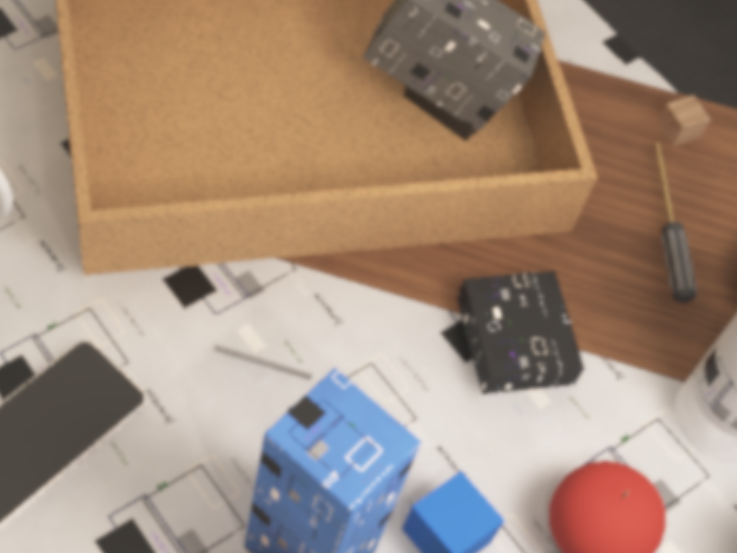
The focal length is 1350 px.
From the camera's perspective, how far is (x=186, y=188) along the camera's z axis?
3.596 ft

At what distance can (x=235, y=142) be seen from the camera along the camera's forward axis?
1.127m

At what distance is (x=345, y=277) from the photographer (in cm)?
107.6

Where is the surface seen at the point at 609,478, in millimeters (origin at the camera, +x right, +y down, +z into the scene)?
(164, 138, 940)

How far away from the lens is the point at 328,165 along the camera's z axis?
1128 millimetres

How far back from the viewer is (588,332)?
1.081 meters

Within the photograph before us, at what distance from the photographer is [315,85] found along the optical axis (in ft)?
3.843

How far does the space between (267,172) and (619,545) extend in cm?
41.5

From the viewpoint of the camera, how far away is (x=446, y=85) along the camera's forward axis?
1.123m

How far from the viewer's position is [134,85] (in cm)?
114.4

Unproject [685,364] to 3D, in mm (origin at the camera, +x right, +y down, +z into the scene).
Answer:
(246, 69, 1079)

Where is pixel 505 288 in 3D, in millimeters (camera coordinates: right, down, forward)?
(105, 9, 1058)

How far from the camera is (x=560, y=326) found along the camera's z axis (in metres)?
1.046
